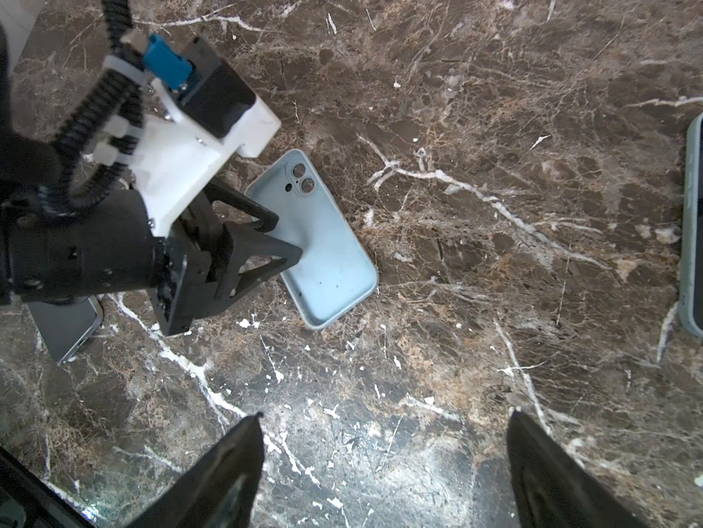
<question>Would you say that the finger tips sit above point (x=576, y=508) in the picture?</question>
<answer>Yes.</answer>
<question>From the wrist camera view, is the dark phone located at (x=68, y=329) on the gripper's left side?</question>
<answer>Yes.</answer>
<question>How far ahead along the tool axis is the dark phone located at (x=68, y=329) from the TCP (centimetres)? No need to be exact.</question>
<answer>About 19 centimetres.</answer>
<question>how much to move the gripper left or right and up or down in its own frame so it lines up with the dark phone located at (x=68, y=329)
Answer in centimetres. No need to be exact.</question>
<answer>Left: 34 centimetres; down: 11 centimetres.</answer>
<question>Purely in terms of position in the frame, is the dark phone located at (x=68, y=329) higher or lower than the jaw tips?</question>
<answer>Higher.</answer>
